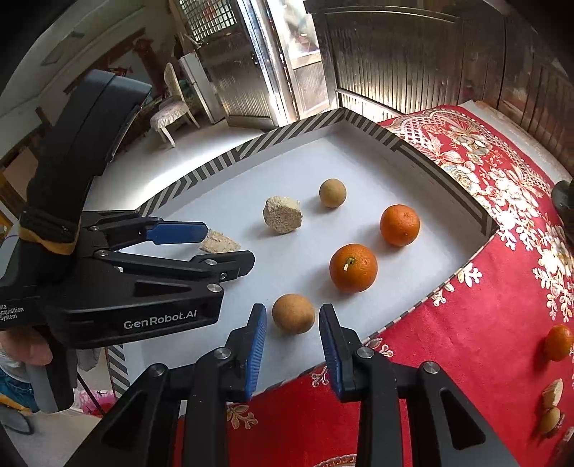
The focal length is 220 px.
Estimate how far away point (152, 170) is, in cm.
202.5
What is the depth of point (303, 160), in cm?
23.6
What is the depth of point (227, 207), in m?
0.225
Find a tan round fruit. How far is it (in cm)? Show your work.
Pixel: (293, 311)
Edge pixels: (293, 294), (293, 334)
Span in the image = 334 - 294 = 40 px
True span ≈ 2.6 cm
Distance from the camera = focal length × true span / span in the image = 220 × 2.6 / 40 = 14.3 cm
